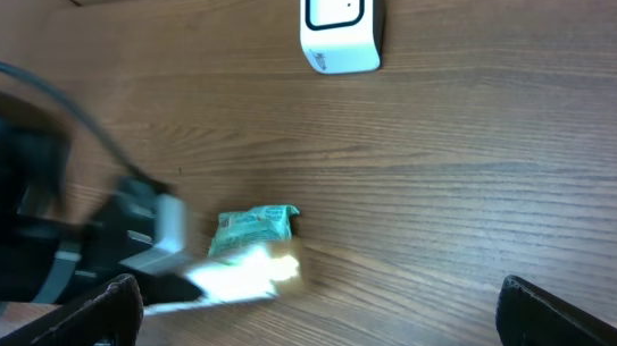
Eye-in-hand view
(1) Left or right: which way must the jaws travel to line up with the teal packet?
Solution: left
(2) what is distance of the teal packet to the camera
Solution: 41.9 cm
